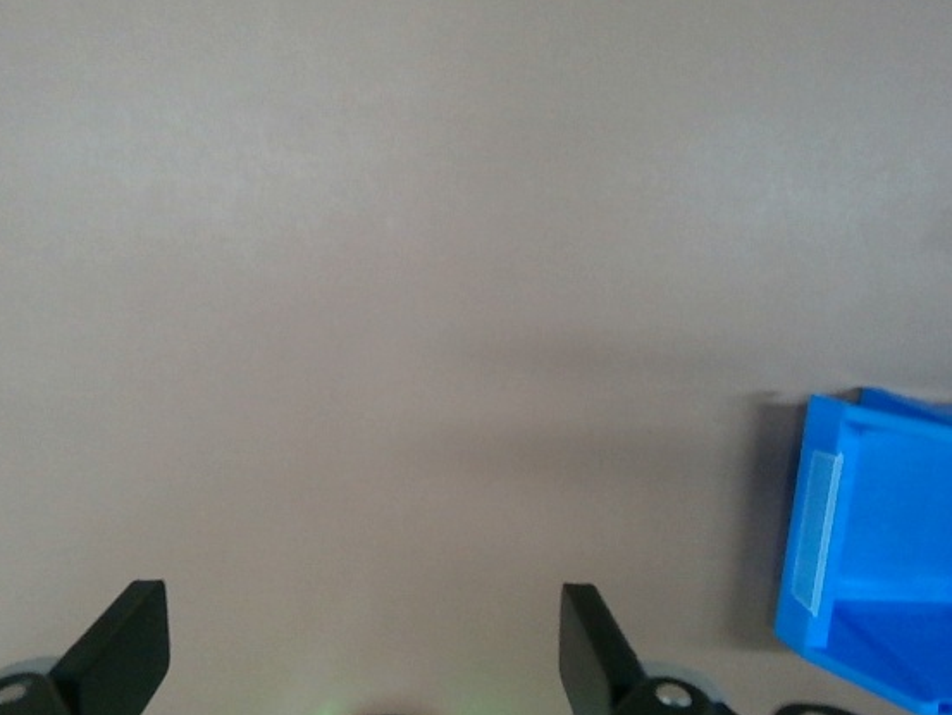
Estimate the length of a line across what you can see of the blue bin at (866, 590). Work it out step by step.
Physical size: about 25.9 cm
Edges: (864, 391), (864, 684)
Size in the image = 684 - 391 = 293 px
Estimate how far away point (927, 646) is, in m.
0.61
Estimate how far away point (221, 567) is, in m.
0.68
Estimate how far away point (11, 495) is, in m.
0.67
